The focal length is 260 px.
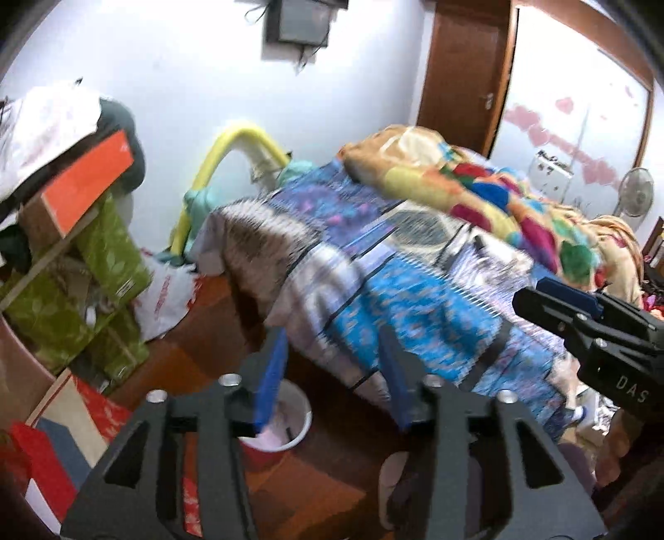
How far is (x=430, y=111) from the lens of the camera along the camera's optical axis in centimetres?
240.3

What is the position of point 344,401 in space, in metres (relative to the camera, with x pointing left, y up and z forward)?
(-0.036, -0.407, 0.700)

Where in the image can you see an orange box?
[87, 183]

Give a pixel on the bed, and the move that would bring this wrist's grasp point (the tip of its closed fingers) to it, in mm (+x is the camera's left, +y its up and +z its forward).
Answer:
(415, 299), offset (-144, -20, 292)

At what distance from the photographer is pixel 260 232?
1.554ft

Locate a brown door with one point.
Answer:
(461, 71)

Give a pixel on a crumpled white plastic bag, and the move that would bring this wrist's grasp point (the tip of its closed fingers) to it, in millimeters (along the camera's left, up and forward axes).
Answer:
(166,299), offset (587, -77, 631)

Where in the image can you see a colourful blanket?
(477, 187)

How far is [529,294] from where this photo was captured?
0.11 metres

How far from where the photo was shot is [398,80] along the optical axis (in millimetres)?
1955

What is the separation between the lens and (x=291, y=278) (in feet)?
1.44

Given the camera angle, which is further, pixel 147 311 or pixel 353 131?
pixel 353 131

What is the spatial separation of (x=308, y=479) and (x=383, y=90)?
8.522 feet

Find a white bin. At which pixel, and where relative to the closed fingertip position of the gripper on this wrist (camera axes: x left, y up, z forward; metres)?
(305,416), offset (0.060, -0.300, 0.375)

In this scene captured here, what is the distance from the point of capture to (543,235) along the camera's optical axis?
1.827 ft

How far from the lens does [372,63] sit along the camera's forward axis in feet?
5.02

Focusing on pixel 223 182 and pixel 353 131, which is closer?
pixel 223 182

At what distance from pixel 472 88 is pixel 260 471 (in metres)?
3.35

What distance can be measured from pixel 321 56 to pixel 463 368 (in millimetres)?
1652

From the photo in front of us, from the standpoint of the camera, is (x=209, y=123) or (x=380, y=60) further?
(x=380, y=60)

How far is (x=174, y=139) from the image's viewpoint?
2.580 ft

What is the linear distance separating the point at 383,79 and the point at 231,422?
96.15 inches

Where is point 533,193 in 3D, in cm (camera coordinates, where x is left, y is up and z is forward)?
(-104.2, 38.5, 97.9)
